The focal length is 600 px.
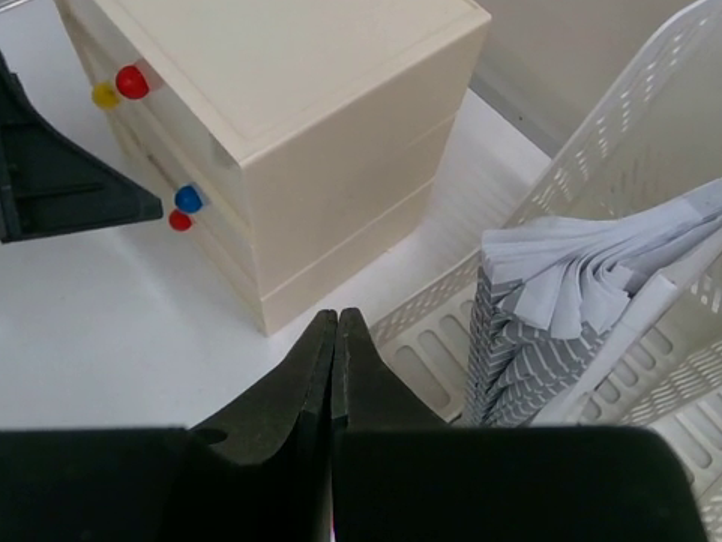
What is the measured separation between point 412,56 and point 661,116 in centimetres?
19.6

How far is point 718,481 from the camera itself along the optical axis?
454 millimetres

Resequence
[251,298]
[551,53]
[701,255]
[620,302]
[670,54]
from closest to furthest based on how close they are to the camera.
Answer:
[620,302] → [701,255] → [670,54] → [251,298] → [551,53]

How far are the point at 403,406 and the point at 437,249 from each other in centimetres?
45.3

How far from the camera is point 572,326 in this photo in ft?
0.806

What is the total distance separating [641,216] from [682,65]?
16.7 cm

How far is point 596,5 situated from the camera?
479 mm

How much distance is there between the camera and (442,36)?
31.3 cm

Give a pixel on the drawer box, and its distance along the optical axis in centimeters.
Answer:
(282, 45), 30.1 centimeters

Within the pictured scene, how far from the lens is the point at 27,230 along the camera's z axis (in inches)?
12.25

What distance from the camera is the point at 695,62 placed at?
13.84 inches

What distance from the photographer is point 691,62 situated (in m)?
0.354

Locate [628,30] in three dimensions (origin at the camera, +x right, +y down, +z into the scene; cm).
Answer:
(21.7, -19.5, 47.1)

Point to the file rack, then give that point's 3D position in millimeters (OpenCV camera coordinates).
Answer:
(718, 243), at (166, -13, 272)

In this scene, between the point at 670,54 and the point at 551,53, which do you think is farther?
the point at 551,53

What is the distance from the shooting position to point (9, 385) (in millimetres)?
449

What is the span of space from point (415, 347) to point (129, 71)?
295 millimetres

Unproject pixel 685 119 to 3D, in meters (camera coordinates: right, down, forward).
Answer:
(0.211, -0.099, 0.379)

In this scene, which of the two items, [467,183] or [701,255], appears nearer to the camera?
[701,255]
